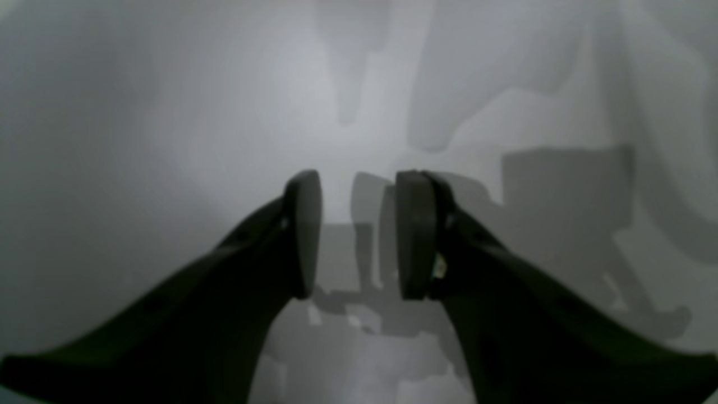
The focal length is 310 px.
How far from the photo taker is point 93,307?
21.5 cm

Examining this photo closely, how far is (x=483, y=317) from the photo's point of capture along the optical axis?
0.077m

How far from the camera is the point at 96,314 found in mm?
217

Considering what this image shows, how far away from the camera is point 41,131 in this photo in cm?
18.2

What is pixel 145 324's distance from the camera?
5.4cm

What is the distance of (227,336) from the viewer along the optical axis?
0.230 feet

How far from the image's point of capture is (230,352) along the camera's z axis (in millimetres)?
72

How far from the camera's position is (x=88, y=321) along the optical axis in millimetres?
222

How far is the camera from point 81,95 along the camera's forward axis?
0.547ft
